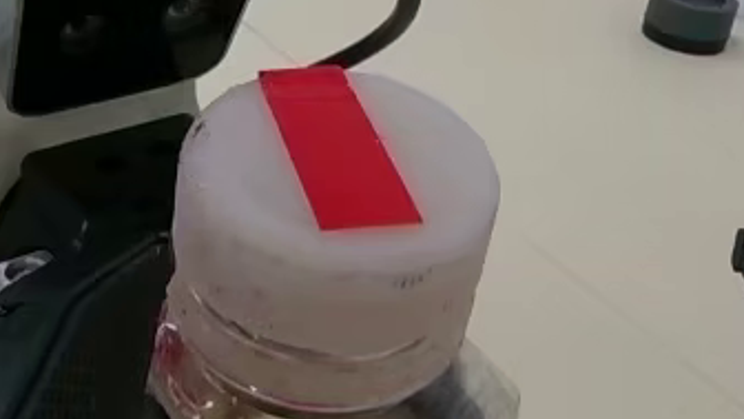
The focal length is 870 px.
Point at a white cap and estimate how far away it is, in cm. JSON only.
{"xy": [317, 318], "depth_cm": 10.0}
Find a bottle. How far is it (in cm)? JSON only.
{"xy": [322, 380], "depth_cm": 10.6}
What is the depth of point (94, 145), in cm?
17.5
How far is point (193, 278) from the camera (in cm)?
10.8
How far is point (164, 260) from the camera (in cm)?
9.4
